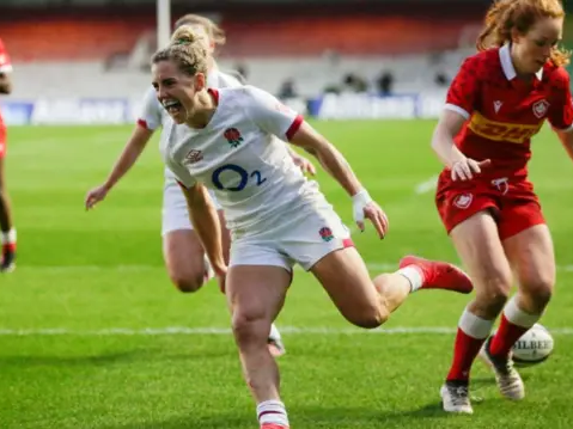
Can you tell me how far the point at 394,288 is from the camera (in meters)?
15.2

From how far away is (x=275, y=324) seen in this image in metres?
21.2

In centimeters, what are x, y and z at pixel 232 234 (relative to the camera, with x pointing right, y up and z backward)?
(-27, -10, -1412)

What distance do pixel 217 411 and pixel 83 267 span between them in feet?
43.7

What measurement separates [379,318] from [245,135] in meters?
1.38

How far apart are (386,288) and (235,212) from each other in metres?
1.40

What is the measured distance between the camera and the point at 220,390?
53.9 ft

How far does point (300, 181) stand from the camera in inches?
553

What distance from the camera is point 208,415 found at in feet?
49.5

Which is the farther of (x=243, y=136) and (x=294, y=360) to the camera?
(x=294, y=360)

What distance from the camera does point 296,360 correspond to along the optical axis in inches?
720

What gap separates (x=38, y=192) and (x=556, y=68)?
30.8 meters

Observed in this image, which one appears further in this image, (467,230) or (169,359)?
(169,359)

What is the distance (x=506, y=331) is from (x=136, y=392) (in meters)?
2.20

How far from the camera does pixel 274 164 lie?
13.8m

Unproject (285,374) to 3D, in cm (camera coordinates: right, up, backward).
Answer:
(-1, -98, -1733)

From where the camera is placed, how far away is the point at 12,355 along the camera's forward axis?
18962 millimetres

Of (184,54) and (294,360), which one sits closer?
(184,54)

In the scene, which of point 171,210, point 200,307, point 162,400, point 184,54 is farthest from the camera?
point 200,307

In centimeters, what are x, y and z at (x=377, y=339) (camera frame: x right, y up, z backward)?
(63, -87, -1966)

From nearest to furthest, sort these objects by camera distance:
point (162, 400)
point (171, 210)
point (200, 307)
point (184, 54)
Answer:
point (184, 54), point (162, 400), point (171, 210), point (200, 307)

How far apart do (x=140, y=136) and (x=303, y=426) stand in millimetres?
3647

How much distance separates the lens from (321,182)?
46971mm
